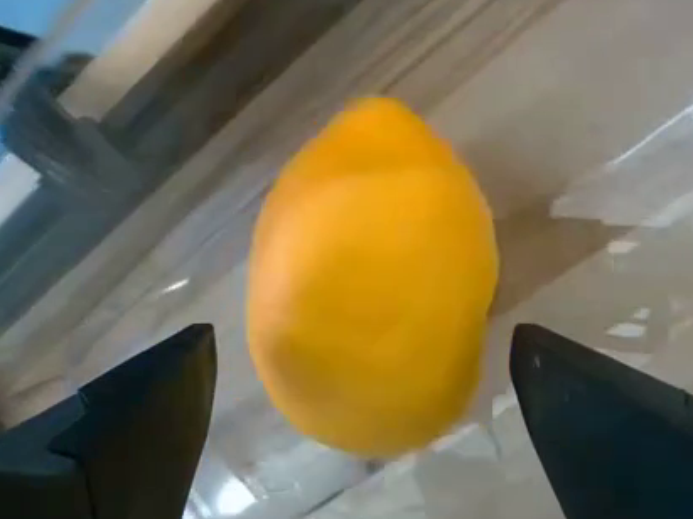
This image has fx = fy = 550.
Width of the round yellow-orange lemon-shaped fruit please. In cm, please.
4.8 cm.
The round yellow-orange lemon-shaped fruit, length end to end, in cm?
7.1 cm.
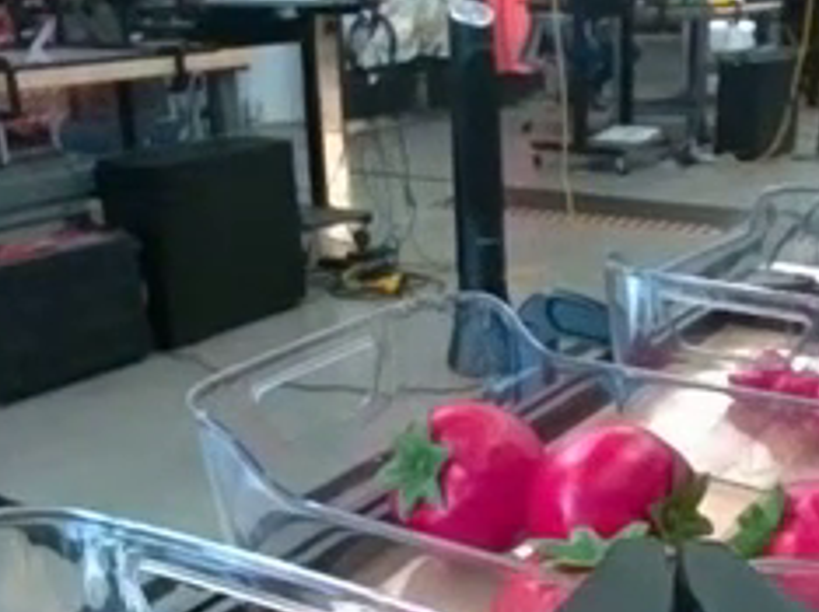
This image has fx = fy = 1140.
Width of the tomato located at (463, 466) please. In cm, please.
5.7 cm.
